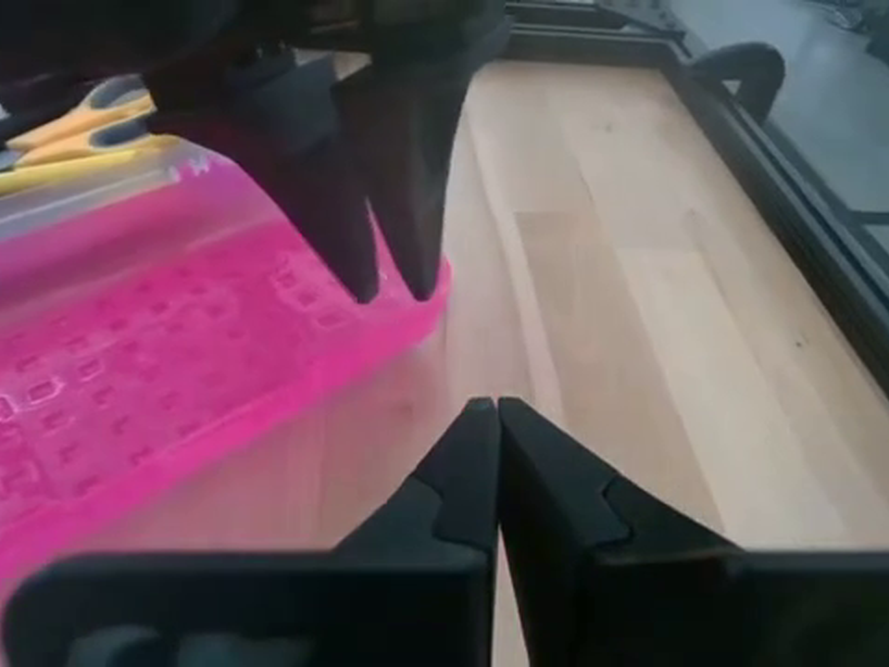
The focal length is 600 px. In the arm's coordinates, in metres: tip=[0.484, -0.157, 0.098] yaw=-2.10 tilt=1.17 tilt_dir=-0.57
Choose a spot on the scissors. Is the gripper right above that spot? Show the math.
Scissors: at (99, 128)
Spot straight below the gripper: (448, 634)
Gap right in the image ≈ -0.173 m
Gap up in the image ≈ 0.207 m
Image right, in the arm's axes = (cos(yaw), sin(yaw)) = (cos(-2.10), sin(-2.10)) = (-0.505, -0.863)
Image up, in the arm's axes = (-sin(yaw), cos(yaw)) = (0.863, -0.505)
Move = gap right * image right + gap up * image up = -0.173 * (-0.505, -0.863) + 0.207 * (0.863, -0.505) = (0.266, 0.045) m
Target = tip + move = (0.484, -0.157) + (0.266, 0.045) = (0.750, -0.112) m
Distance to move = sqrt(0.266^2 + 0.045^2) = 0.270 m
Lined up (within 0.02 m)? 0.270 >= 0.02, so no
